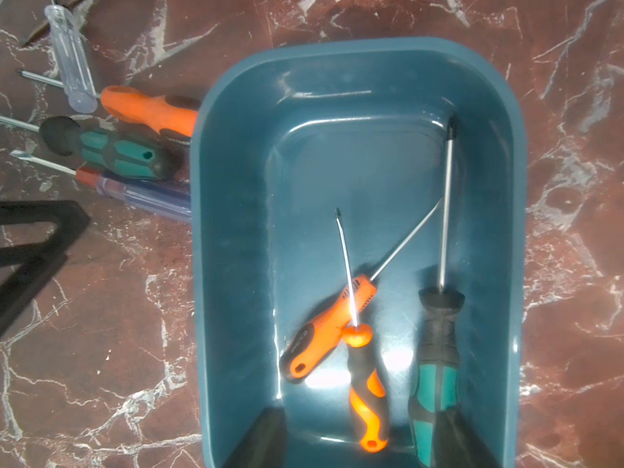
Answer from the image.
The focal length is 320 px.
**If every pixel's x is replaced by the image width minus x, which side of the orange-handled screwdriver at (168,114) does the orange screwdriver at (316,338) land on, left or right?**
left

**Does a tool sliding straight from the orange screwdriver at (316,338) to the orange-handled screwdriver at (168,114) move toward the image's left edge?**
yes

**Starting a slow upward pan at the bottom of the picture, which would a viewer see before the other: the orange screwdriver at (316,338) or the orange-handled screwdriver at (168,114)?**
the orange screwdriver

